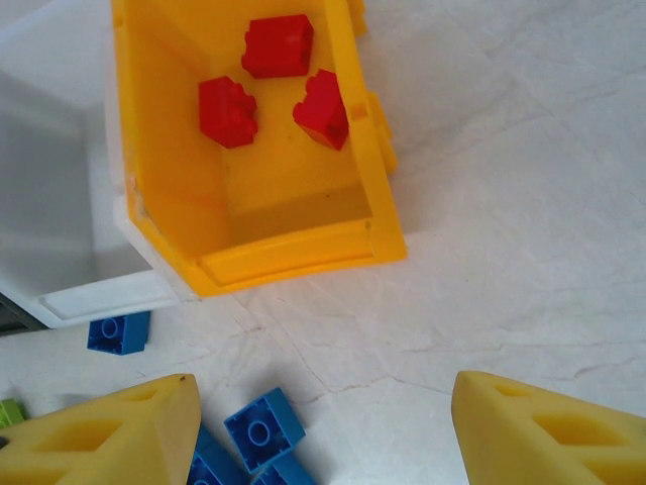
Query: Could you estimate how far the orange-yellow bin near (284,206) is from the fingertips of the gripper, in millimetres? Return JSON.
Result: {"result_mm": 166}
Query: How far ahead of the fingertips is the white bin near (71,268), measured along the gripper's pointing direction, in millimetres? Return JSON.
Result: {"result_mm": 164}
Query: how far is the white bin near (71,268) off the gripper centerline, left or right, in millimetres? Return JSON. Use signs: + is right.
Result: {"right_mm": -171}
